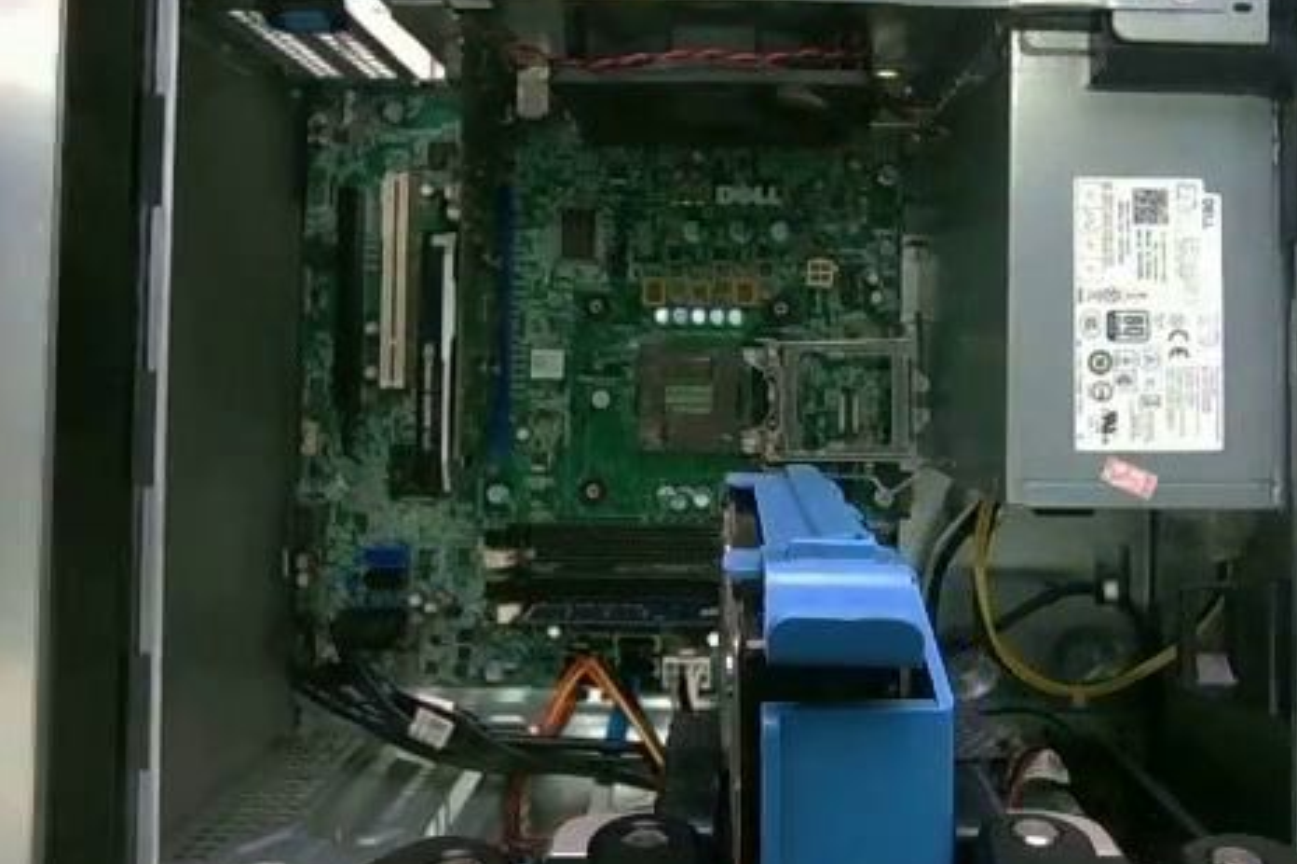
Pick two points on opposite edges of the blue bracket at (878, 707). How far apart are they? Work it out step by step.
Real size ~ 2.1 cm
Endpoints: (761, 718), (950, 701)
Size in the image = sqrt((950 - 761)**2 + (718 - 701)**2) = 190 px
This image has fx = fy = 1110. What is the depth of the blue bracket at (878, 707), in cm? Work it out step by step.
Depth = focal length * real size / size in the image = 1110 * 2.1 / 190 = 12.3 cm
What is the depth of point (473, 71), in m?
0.397
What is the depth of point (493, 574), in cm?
44.1
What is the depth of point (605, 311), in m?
0.452
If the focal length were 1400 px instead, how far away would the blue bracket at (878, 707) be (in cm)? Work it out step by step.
Depth = focal length * real size / size in the image = 1400 * 2.1 / 190 = 15.5 cm
